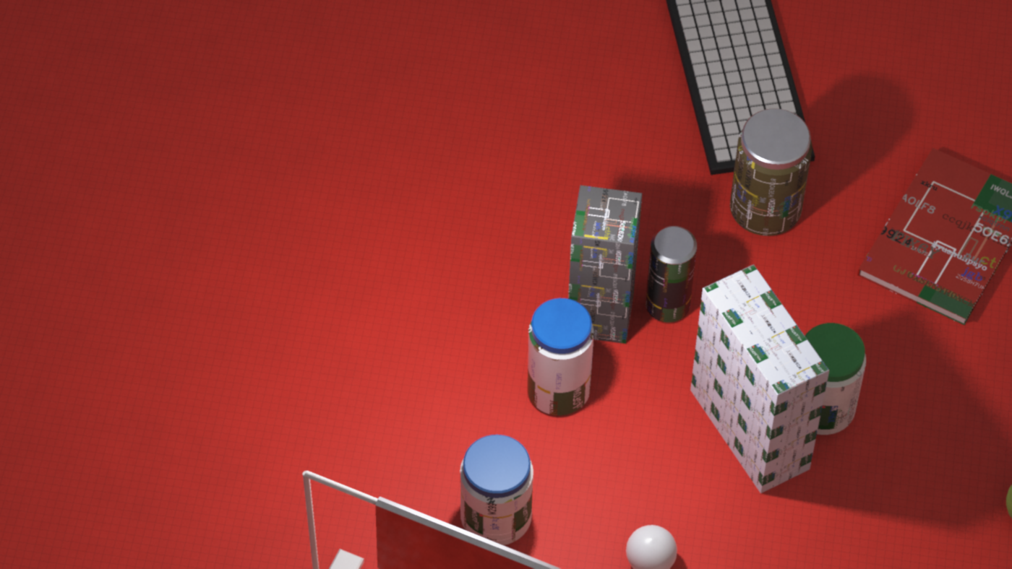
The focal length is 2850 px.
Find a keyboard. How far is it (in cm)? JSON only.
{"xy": [731, 69], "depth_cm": 355.7}
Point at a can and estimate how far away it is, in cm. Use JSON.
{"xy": [671, 274], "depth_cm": 327.9}
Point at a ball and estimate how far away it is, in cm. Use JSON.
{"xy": [651, 548], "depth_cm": 314.7}
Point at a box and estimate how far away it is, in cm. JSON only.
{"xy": [757, 378], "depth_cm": 309.8}
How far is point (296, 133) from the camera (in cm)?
351.9
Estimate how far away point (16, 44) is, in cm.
359.1
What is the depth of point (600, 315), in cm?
331.3
